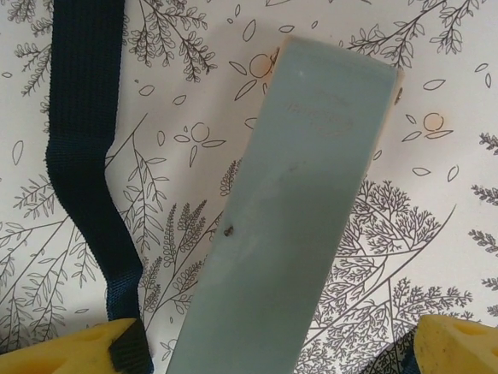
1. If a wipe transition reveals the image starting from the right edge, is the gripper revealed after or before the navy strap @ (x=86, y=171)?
before
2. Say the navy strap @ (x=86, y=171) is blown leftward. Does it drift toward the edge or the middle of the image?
the edge
